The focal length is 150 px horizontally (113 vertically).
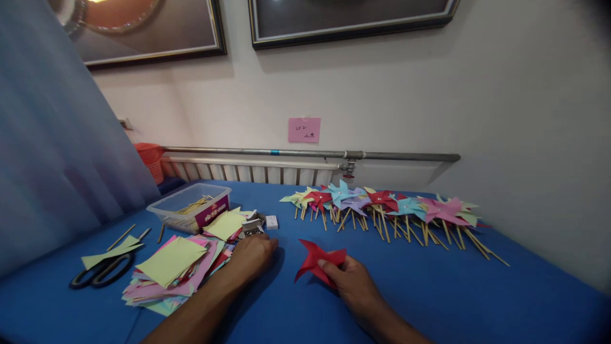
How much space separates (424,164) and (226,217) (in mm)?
903

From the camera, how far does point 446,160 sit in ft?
2.439

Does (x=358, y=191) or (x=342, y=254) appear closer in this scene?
(x=342, y=254)

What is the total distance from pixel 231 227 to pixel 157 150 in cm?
74.4

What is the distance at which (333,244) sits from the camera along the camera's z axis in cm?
43.4

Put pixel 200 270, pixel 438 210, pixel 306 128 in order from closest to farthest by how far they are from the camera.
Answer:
pixel 200 270 → pixel 438 210 → pixel 306 128

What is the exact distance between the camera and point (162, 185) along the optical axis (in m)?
0.794

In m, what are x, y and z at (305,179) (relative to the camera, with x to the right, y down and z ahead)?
(-0.006, 0.051, 0.821)

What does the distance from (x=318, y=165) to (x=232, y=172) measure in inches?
19.17

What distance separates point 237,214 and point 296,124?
0.575 metres

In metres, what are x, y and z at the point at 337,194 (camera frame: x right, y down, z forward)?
(0.105, 0.102, 0.555)

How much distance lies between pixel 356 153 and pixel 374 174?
21.8 cm

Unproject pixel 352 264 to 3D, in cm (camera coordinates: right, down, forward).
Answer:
(8.3, 22.8, 30.0)

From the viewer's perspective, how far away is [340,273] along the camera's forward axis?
272 mm

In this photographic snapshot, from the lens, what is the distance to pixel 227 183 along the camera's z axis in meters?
0.831

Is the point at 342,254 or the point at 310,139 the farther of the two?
the point at 310,139

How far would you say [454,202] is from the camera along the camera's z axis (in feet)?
1.750

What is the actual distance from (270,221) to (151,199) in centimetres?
60.3

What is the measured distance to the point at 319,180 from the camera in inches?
32.68

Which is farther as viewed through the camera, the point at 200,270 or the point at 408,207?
the point at 408,207

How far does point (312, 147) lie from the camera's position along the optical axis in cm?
76.9

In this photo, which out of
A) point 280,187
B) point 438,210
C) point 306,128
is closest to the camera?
point 438,210

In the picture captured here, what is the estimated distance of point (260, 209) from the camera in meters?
0.575
